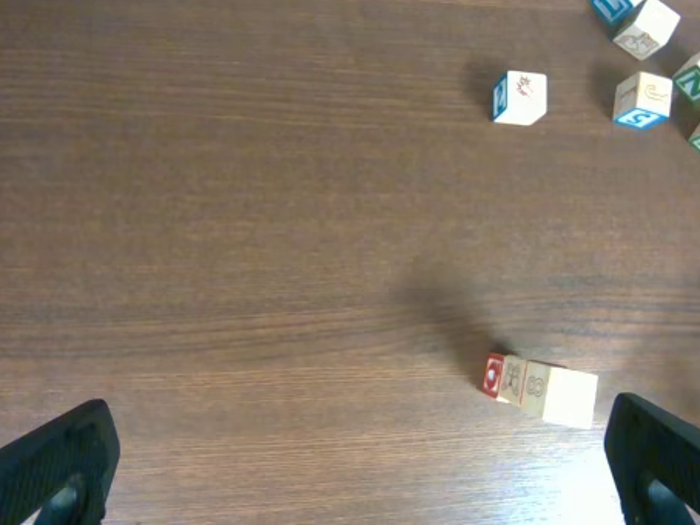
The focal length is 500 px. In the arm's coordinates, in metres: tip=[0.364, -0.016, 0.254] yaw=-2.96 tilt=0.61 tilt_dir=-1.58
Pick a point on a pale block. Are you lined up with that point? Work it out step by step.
Pale block: at (649, 25)
Where the gripper would land, going straight down: (313, 349)
Offset right in the picture ≈ 0.258 m
Offset up in the picture ≈ 0.252 m
Picture right, in the arm's axes = (cos(yaw), sin(yaw)) = (cos(-2.96), sin(-2.96)) = (-0.984, -0.181)
Picture up, in the arm's axes = (-sin(yaw), cos(yaw)) = (0.181, -0.984)
Move = offset right × picture right + offset up × picture up = 0.258 × (-0.984, -0.181) + 0.252 × (0.181, -0.984) = (-0.208, -0.295) m
New position = tip + move = (0.364, -0.016) + (-0.208, -0.295) = (0.156, -0.311) m
Length of the move = √((-0.208)² + (-0.295)²) = 0.361 m
Lined up (within 0.02 m)? 0.361 ≥ 0.02, so no
